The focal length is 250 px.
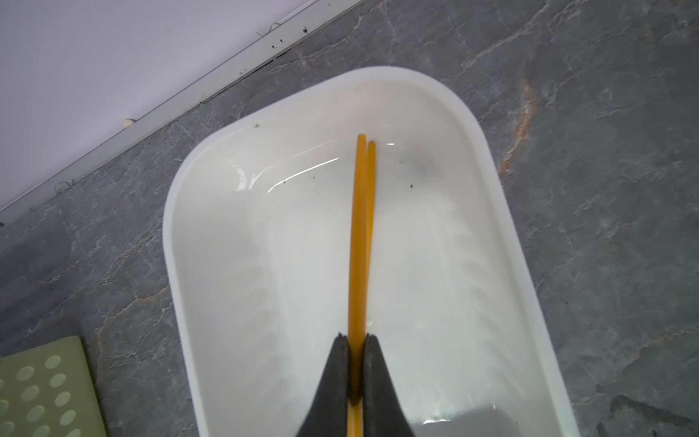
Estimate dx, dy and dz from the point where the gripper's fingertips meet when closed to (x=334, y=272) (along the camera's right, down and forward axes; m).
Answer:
(-0.012, -0.010, 0.078)

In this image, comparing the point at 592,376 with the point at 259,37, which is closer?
the point at 592,376

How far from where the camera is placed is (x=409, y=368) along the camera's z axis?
0.161m

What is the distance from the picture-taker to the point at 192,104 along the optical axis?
21.2 cm

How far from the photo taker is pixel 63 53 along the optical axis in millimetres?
172

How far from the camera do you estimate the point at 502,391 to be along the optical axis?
14.6cm

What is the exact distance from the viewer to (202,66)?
0.212 metres

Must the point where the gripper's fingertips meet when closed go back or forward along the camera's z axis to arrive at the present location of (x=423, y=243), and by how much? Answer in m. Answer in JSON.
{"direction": "forward", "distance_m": 0.065}

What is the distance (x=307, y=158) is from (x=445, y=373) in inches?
6.42

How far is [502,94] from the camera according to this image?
0.155 meters

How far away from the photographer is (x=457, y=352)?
0.154 metres

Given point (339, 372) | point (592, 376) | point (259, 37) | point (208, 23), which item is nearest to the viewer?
point (339, 372)

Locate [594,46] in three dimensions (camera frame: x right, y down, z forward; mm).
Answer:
(143, -91, 145)

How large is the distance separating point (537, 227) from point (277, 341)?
18.7cm

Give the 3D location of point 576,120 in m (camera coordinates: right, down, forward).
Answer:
(0.133, -0.050, 0.146)

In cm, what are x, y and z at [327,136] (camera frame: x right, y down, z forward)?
(-1.8, -4.9, 17.4)

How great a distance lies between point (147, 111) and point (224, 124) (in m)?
0.100

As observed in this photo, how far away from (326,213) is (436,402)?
13.5 centimetres

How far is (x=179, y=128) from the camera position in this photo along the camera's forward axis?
0.211 meters

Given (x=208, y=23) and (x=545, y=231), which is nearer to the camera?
(x=545, y=231)

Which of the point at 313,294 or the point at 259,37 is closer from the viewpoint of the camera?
the point at 313,294

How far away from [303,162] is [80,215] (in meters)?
0.235

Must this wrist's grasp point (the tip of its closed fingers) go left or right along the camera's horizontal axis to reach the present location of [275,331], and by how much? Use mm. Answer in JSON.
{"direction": "left", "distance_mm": 55}

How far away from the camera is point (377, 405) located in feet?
0.202

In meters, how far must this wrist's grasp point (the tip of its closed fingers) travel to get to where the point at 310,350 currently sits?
0.097

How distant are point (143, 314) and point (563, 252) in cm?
32.4

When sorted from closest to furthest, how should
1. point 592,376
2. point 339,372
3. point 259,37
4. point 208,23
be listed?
point 339,372 < point 592,376 < point 208,23 < point 259,37
